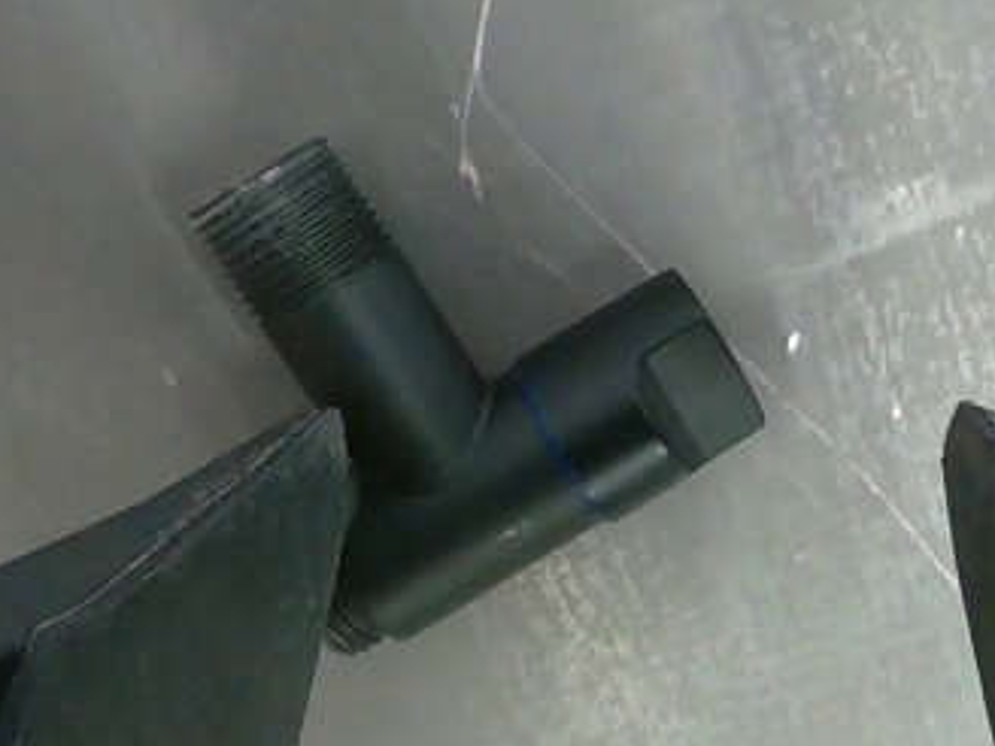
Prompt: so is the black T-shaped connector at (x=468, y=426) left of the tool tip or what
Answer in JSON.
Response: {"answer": true}

